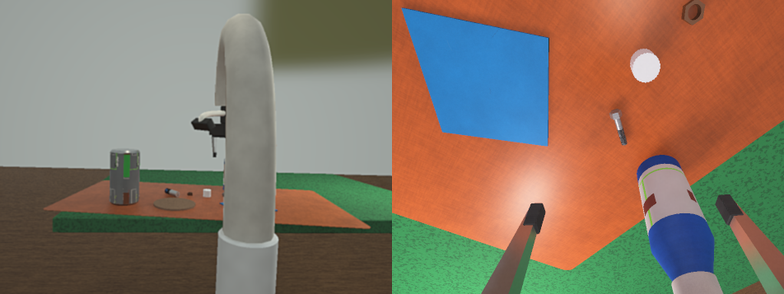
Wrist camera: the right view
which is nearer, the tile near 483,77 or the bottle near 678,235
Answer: the bottle
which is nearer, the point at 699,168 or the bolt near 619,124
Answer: the bolt near 619,124
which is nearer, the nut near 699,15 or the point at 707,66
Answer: the nut near 699,15
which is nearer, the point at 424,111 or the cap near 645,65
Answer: the cap near 645,65
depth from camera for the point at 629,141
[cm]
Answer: 20.4 cm
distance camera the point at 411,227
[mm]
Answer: 302 mm
